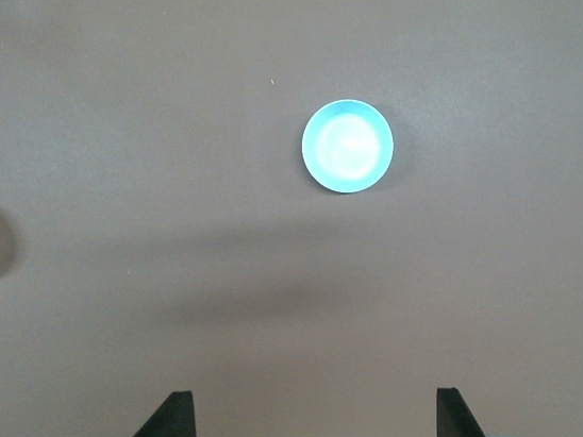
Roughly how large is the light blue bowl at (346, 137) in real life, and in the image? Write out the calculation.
Real size ≈ 12.3 cm
Edge pixels: (347, 100), (347, 192)
Size in the image = 192 − 100 = 92 px
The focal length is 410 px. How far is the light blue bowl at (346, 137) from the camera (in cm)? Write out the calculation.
Depth = focal length × real size ÷ size in the image = 410 × 12.3 ÷ 92 = 54.8 cm
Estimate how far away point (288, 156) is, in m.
0.587
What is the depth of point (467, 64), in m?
0.558
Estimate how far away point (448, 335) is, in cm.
63.0
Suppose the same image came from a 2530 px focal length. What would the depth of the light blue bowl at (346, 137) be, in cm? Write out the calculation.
Depth = focal length × real size ÷ size in the image = 2530 × 12.3 ÷ 92 = 338.2 cm
